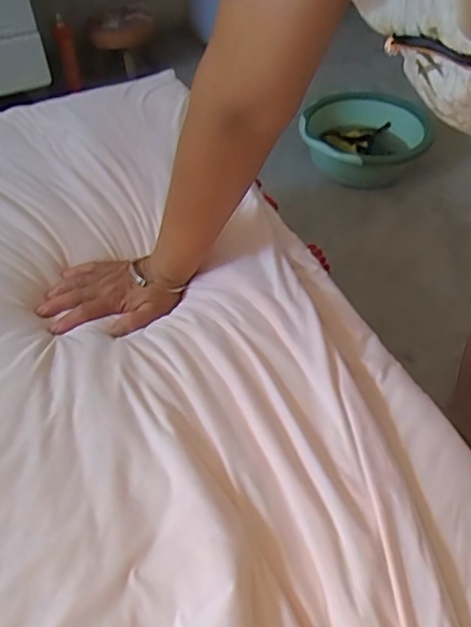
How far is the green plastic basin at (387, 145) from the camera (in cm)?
150.4
